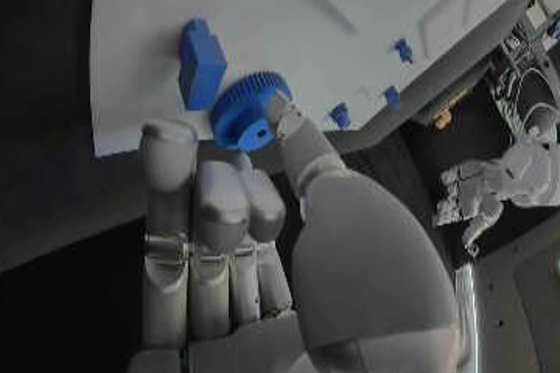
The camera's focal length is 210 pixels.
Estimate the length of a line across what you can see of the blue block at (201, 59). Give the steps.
Physical size: about 3.2 cm
Edge pixels: (200, 19), (204, 110)
Apparent size = sqrt((204 - 200)^2 + (110 - 19)^2) = 91 px
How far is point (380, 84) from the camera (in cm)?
24.2
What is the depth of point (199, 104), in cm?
7.8
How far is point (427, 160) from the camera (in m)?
2.502
